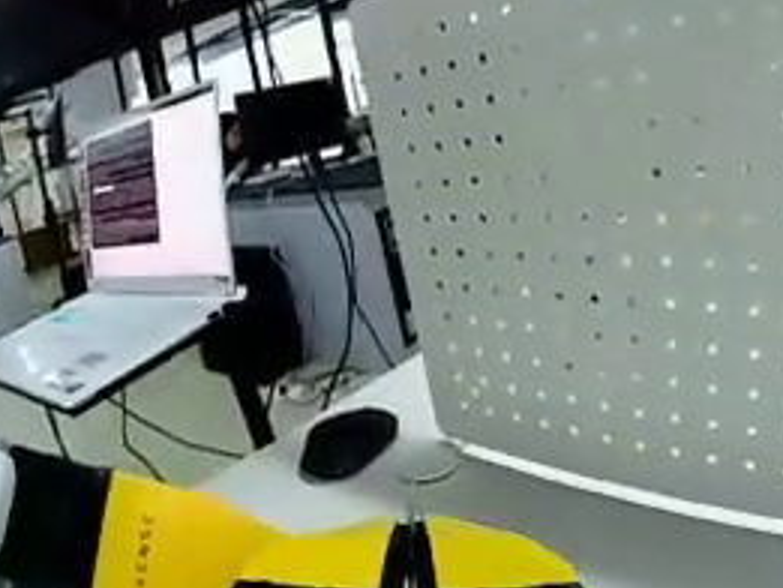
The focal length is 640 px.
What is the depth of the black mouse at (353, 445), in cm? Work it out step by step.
True size ~ 7.5 cm
Endpoints: (304, 445), (388, 445)
Size in the image = 388 - 304 = 84 px
Depth = focal length * true size / size in the image = 640 * 7.5 / 84 = 57.1 cm
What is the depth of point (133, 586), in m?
0.09
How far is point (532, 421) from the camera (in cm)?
44.1
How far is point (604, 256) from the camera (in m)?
0.36
